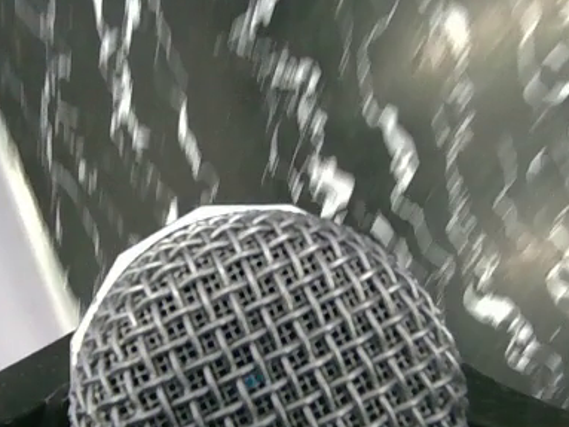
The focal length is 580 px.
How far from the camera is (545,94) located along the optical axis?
0.376 m

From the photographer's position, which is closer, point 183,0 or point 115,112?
point 183,0

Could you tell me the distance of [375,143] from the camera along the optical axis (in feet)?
1.328

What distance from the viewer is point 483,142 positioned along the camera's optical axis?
1.279ft

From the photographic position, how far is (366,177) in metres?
0.411

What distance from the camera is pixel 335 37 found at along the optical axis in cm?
39.7

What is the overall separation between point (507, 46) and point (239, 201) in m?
0.208

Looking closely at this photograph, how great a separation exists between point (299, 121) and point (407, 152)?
0.078m

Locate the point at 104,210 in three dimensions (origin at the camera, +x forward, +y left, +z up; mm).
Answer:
(459, 144, 2)

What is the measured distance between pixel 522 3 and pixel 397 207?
150 mm

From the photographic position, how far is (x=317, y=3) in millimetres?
395

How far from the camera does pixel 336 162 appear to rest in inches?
16.26

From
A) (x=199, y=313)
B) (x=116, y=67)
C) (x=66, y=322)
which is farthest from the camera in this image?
(x=66, y=322)

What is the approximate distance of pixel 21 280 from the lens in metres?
0.484

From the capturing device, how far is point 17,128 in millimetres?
463

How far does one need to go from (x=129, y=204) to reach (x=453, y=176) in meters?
0.242

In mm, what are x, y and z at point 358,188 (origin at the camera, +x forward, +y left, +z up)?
(413, -52, 18)

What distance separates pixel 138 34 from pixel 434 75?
213 millimetres

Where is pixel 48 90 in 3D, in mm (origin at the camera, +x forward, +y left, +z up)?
(450, 186, 97)

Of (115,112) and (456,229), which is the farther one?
(115,112)

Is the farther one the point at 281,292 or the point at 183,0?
the point at 183,0

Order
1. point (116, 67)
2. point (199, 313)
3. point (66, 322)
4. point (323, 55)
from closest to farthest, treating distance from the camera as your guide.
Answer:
1. point (199, 313)
2. point (323, 55)
3. point (116, 67)
4. point (66, 322)

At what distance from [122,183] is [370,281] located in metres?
0.399
